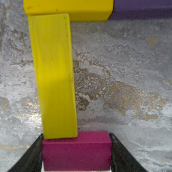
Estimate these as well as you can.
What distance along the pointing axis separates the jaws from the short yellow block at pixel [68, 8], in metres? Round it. 0.02
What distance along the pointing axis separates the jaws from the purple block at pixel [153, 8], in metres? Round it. 0.02
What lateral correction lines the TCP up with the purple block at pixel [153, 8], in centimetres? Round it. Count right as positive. 5
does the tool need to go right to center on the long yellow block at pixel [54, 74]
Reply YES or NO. NO
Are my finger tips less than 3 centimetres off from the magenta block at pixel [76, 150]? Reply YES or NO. YES
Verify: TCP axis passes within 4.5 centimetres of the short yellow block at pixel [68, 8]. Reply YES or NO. NO
